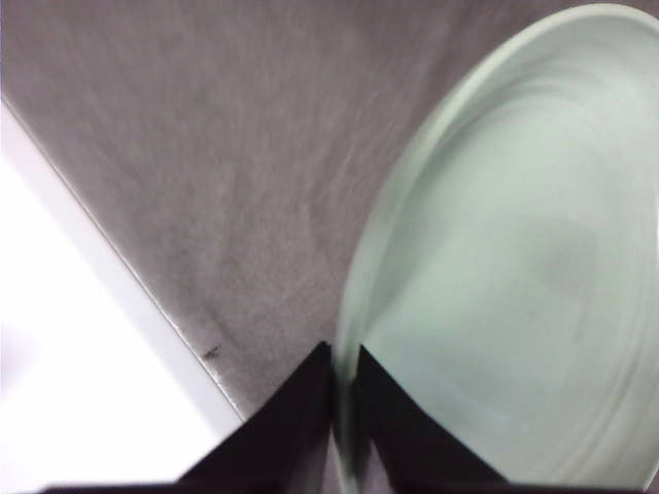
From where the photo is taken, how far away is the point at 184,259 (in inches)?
9.84

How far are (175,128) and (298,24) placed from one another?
8.9cm

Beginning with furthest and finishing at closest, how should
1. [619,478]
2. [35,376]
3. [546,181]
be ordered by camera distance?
[35,376], [619,478], [546,181]

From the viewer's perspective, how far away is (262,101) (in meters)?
0.26

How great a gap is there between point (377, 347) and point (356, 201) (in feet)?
0.43

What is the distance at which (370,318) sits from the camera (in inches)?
5.39

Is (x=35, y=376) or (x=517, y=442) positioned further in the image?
(x=35, y=376)

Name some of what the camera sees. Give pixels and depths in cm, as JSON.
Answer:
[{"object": "green plate", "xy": [515, 298], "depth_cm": 16.8}]

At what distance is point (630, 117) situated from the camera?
164 mm

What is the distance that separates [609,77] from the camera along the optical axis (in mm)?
151

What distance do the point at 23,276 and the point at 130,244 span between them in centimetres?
5.5

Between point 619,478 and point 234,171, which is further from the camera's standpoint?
point 234,171

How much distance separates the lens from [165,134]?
250 millimetres

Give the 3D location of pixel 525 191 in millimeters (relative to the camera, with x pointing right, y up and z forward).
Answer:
(63, 18, 157)

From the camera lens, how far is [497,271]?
161 millimetres

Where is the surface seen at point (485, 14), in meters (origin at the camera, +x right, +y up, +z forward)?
(0.087, 0.136, 0.276)

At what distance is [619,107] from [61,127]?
25.4 cm

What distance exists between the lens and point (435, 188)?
13.7 cm
